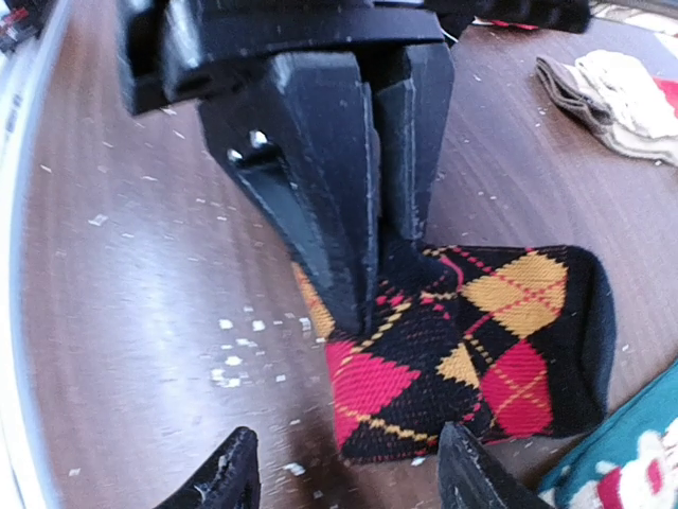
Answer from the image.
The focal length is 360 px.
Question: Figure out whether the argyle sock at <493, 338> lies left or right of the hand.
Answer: right

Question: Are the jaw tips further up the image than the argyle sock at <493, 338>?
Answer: no

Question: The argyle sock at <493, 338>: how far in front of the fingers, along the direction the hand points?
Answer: 4.1 cm

